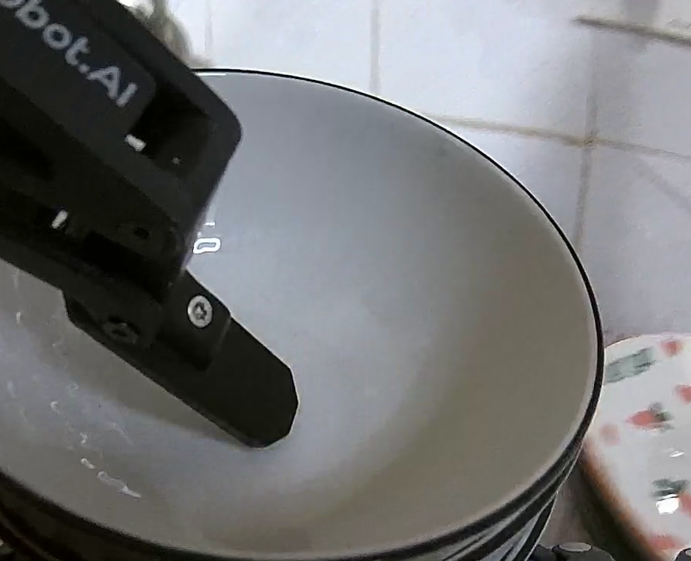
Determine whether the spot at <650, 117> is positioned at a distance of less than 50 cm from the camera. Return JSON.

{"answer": true}

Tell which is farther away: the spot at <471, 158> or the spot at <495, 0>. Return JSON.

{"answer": "spot at <495, 0>"}

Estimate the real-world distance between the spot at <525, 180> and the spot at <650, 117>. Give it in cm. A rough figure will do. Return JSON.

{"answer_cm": 10}

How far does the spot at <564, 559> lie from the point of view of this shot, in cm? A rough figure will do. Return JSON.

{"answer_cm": 8}

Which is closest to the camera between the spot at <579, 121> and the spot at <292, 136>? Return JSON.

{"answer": "spot at <292, 136>"}

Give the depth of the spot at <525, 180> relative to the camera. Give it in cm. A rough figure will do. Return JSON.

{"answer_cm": 37}

